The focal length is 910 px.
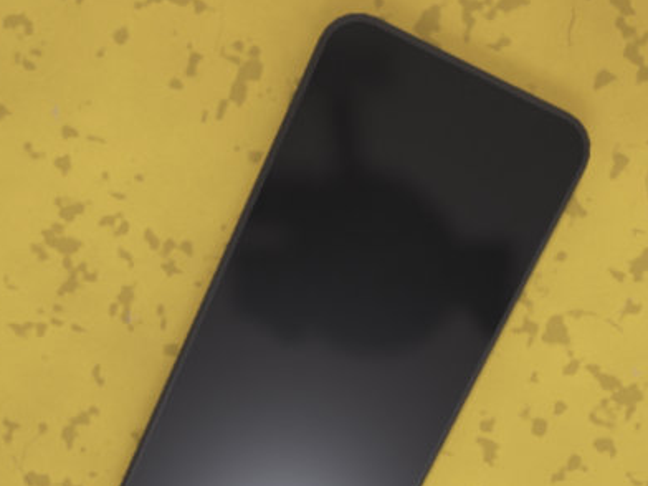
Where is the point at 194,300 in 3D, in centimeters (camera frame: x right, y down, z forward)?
(-3.4, 1.5, 24.1)

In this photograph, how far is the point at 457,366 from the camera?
23.5 centimetres

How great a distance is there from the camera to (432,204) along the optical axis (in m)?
0.227

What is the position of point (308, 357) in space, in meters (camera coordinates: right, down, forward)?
(-0.004, 0.030, 0.235)

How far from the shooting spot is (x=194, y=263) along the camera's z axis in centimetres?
24.0

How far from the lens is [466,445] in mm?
248

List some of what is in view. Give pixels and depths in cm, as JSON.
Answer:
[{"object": "phone", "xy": [351, 309], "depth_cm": 23.3}]

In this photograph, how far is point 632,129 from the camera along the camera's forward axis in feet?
0.759

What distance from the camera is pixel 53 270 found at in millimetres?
240

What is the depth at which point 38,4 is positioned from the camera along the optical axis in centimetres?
22.8

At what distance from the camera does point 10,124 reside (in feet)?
0.767
